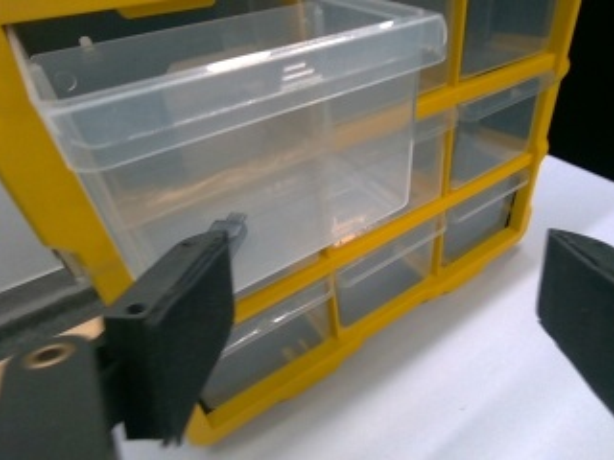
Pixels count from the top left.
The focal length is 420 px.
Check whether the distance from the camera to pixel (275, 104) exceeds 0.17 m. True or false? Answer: False.
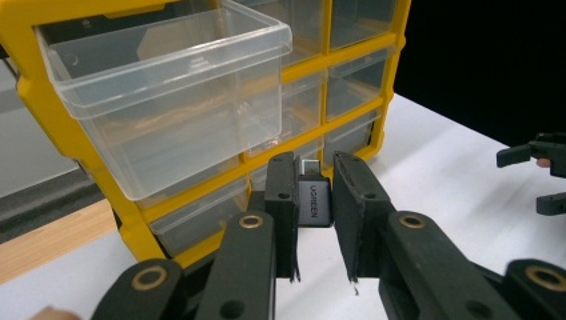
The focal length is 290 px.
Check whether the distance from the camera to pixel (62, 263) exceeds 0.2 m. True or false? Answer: True.
